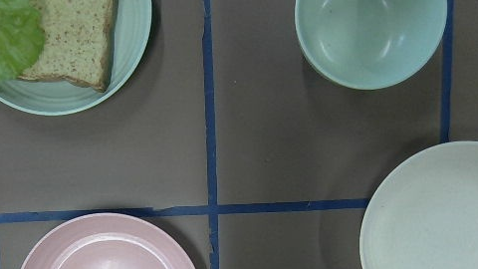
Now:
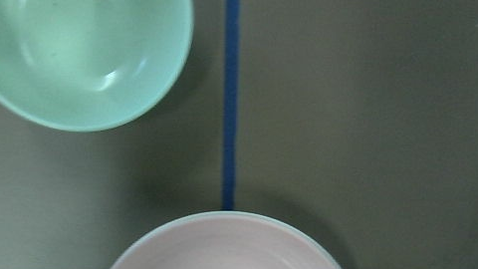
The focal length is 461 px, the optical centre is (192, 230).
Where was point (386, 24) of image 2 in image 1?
out of view
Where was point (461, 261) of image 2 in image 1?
out of view
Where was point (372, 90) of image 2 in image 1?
out of view
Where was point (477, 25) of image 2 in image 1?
out of view
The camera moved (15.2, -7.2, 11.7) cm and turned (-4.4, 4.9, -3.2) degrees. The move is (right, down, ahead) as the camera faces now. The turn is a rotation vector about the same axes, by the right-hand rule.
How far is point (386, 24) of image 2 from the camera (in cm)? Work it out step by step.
Match in image 1: out of view, so can't triangulate
Depth ~ 32.8 cm
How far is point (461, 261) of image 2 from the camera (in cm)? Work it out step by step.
Match in image 1: out of view, so can't triangulate
Depth ~ 36.5 cm
